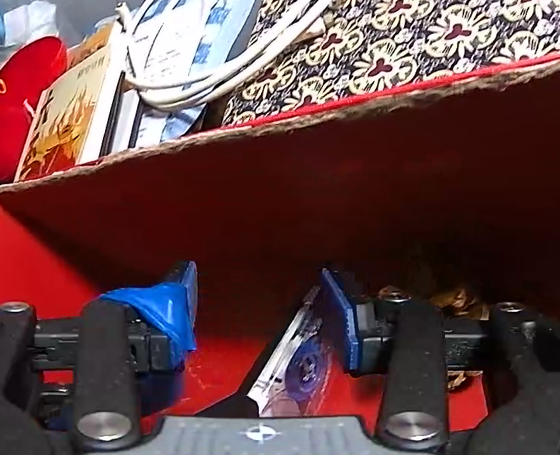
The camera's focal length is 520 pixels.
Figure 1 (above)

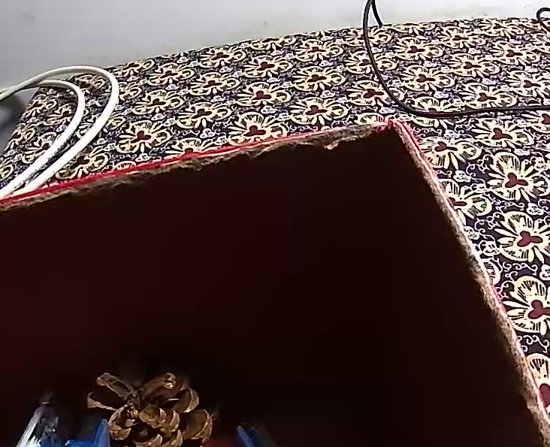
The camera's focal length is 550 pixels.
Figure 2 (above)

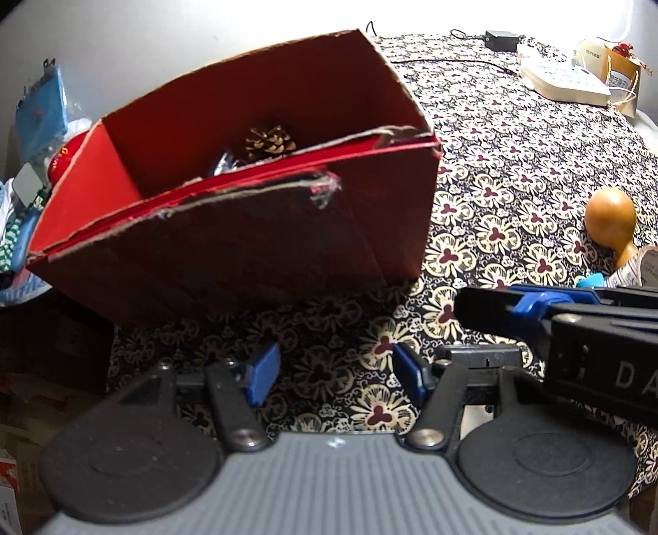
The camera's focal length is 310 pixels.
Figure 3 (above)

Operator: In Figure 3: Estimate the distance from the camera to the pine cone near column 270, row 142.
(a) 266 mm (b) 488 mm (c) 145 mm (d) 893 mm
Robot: a
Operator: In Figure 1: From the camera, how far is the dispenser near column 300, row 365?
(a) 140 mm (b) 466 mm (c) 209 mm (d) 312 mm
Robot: c
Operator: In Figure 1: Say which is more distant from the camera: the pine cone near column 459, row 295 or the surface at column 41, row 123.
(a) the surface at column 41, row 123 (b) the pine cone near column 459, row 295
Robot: a
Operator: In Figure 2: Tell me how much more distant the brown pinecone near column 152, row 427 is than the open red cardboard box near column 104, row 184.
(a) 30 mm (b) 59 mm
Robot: a
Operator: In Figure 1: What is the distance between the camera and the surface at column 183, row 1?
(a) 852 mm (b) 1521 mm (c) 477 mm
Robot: c
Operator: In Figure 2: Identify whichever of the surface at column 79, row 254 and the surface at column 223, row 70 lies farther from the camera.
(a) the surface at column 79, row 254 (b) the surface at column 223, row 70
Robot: b
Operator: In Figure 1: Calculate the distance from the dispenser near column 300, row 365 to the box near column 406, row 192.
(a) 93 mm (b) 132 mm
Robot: a
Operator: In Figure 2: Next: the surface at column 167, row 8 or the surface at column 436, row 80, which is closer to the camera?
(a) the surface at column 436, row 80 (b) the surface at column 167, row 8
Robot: a
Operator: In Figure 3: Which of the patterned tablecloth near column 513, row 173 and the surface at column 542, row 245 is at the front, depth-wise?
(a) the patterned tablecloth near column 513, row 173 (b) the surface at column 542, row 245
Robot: b
